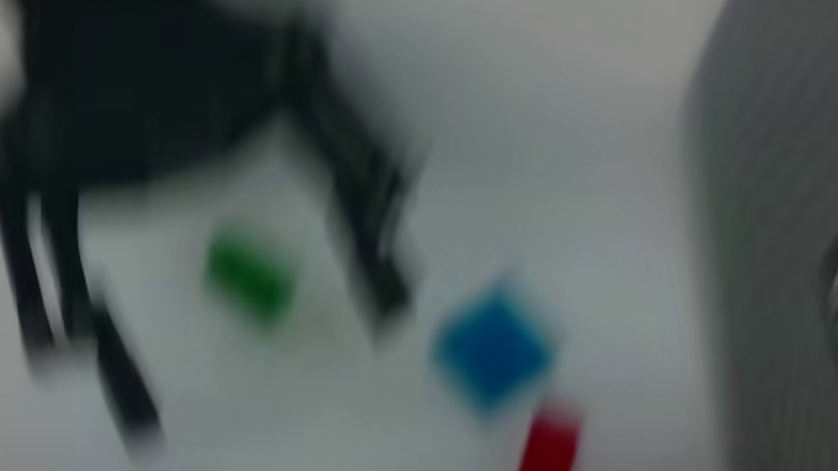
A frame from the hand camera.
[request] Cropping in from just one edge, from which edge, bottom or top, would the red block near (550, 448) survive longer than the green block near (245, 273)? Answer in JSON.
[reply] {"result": "top"}
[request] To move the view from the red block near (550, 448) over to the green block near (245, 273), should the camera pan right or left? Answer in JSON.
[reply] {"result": "left"}
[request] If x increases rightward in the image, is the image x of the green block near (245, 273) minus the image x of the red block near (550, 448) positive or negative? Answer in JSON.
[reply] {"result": "negative"}
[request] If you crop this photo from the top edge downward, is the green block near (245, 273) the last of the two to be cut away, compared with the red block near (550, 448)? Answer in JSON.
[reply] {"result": "no"}
